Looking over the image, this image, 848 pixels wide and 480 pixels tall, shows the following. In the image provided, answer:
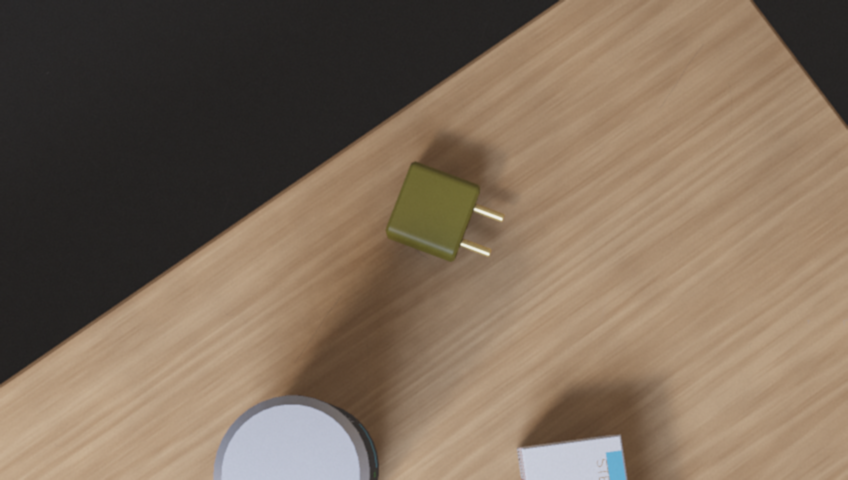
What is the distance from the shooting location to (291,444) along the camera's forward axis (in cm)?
62.1

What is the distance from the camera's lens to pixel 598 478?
0.700m

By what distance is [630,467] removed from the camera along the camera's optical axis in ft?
2.426

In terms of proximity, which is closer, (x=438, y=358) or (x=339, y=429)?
(x=339, y=429)

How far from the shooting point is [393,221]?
731 mm

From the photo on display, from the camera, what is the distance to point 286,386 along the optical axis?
0.746m

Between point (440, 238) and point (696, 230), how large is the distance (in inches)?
5.27

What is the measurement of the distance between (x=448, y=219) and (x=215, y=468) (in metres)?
0.182

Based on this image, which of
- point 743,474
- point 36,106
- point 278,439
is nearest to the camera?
point 278,439

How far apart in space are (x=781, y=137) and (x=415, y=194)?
0.634 ft

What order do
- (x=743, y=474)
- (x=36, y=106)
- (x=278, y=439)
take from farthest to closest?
(x=36, y=106)
(x=743, y=474)
(x=278, y=439)

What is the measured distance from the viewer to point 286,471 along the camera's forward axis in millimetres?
619

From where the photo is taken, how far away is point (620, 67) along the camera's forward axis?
0.767 meters

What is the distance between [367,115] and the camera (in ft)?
5.410

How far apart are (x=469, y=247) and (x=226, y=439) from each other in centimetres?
17.7

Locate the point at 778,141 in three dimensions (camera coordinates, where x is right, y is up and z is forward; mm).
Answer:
(183, 51, 762)

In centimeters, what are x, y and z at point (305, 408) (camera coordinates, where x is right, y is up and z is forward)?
(-5.0, -7.1, 62.3)

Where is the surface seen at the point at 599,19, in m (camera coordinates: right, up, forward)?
(0.092, 0.115, 0.771)

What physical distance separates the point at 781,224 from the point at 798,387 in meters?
0.083

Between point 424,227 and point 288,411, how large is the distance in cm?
14.5

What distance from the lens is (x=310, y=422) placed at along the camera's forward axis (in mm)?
622

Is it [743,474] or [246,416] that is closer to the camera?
[246,416]
